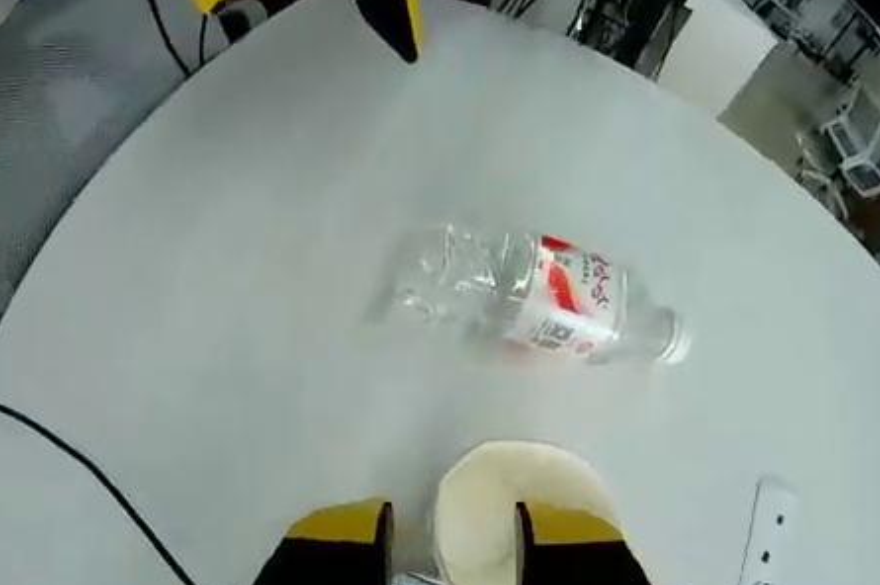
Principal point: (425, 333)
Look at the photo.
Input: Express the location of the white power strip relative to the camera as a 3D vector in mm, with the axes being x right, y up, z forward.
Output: 250, -161, 214
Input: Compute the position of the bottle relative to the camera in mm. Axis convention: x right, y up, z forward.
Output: 37, 11, 194
